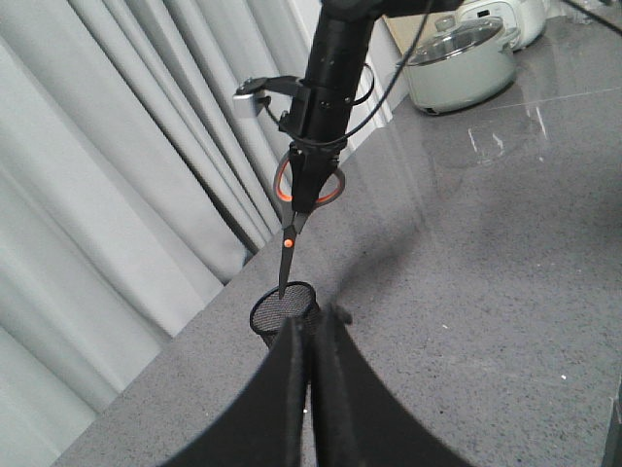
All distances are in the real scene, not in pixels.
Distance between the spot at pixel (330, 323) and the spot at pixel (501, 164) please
0.807 meters

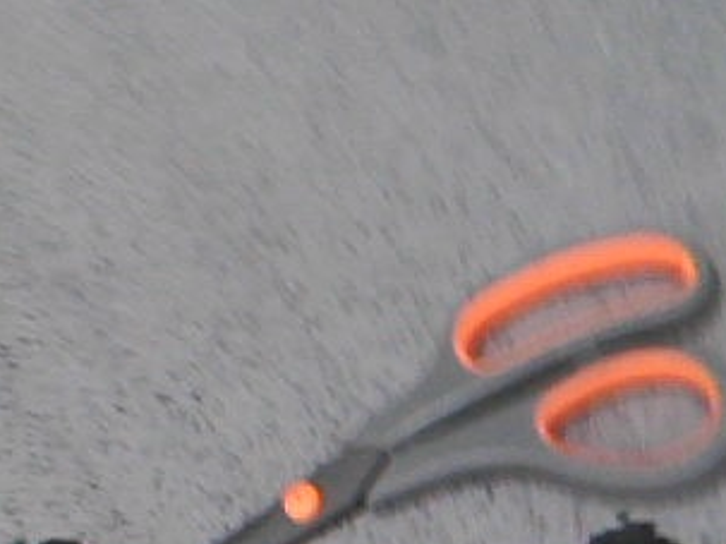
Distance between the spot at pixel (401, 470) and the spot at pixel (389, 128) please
0.125 meters

